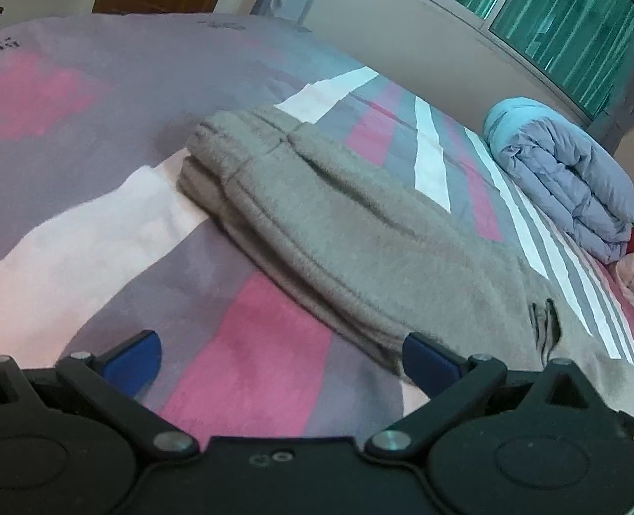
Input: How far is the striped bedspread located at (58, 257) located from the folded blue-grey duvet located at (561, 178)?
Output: 1087 millimeters
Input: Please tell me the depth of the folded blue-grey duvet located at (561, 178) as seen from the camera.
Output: 843 millimeters
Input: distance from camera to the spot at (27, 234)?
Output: 140 millimeters
